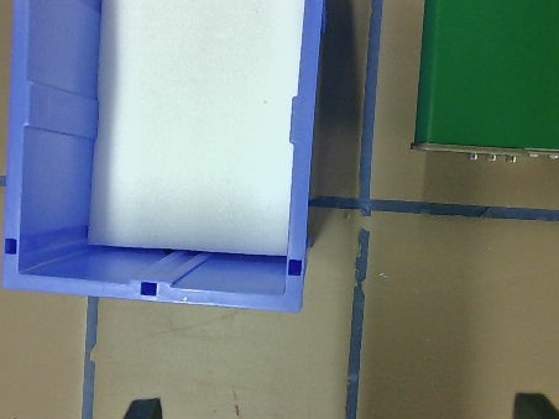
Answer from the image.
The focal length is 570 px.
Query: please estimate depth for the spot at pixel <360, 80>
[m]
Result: 0.493 metres.
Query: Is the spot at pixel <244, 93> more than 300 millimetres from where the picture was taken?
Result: Yep.
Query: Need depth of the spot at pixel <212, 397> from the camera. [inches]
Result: 20.5 inches.
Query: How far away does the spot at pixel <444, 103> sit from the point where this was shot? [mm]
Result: 418 millimetres.
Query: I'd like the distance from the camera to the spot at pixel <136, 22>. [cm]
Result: 47.5 centimetres.
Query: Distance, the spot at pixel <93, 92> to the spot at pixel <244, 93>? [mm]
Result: 125 millimetres.
